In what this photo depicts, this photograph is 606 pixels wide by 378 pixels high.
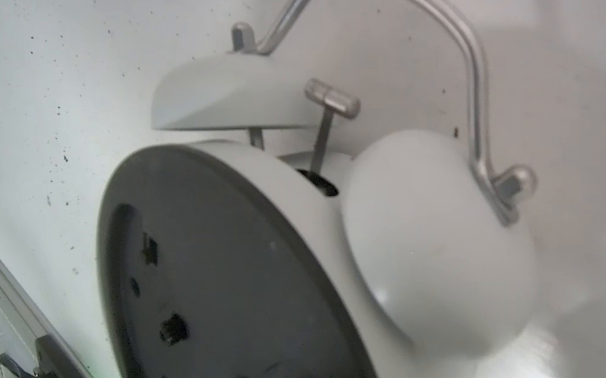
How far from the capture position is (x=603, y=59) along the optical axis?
0.250 feet

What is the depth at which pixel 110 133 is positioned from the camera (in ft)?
0.837

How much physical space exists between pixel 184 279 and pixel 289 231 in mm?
41

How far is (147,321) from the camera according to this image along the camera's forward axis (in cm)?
12.5

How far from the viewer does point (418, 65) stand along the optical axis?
0.109 meters

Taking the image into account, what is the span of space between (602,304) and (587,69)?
52 mm

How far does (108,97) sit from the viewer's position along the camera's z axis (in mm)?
248

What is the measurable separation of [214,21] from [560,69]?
129 mm

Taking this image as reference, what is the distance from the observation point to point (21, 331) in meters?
0.501

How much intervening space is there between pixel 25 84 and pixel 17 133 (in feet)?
0.179

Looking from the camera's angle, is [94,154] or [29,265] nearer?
[94,154]

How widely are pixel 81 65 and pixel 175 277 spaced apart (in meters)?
0.200

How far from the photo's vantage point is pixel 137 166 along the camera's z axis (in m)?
0.107

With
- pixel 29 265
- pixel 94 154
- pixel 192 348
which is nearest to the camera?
pixel 192 348

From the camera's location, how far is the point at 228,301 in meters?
0.092

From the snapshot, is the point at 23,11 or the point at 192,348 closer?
the point at 192,348

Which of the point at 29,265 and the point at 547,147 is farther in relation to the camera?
the point at 29,265

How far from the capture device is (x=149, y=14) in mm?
203

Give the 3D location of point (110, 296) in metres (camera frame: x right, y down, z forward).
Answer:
(-0.055, 0.031, 0.135)

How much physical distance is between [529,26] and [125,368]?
0.481 feet

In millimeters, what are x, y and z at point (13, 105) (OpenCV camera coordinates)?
(-207, -56, 362)

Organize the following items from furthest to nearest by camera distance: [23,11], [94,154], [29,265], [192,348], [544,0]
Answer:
[29,265], [23,11], [94,154], [192,348], [544,0]

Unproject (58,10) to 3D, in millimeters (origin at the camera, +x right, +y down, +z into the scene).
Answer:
(-131, -92, 270)
